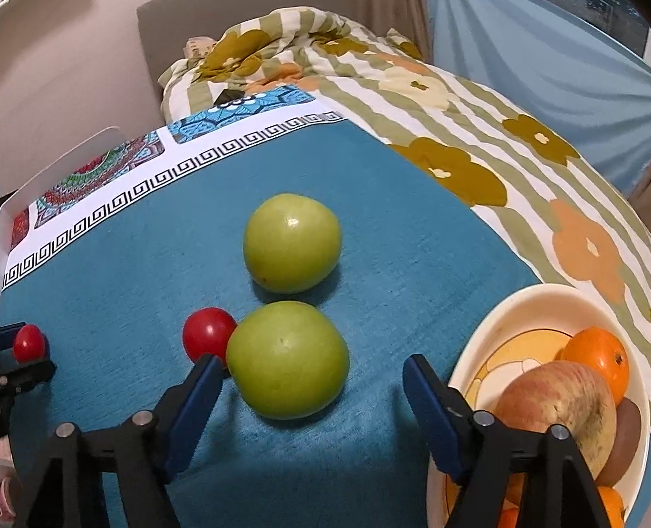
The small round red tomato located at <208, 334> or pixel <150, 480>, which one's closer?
Of pixel <150, 480> and the small round red tomato located at <208, 334>, the camera is closer to pixel <150, 480>.
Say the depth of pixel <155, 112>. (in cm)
Looking through the camera, pixel <155, 112> is about 105.8cm away.
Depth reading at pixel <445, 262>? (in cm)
Pixel <445, 262> appears at a camera distance of 19.2cm.
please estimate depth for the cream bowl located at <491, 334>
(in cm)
The cream bowl located at <491, 334> appears at a camera distance of 12.6cm.
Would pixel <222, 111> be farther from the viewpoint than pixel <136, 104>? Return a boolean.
false
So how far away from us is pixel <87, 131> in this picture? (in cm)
The image puts pixel <87, 131> at a depth of 89.3cm.
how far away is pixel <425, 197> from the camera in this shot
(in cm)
Relative to the camera, pixel <425, 197> sits at a depth of 23.3cm.
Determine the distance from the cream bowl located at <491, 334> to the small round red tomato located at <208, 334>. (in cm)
A string stretched from the cream bowl located at <491, 334> to the small round red tomato located at <208, 334> would measure 14.0cm.
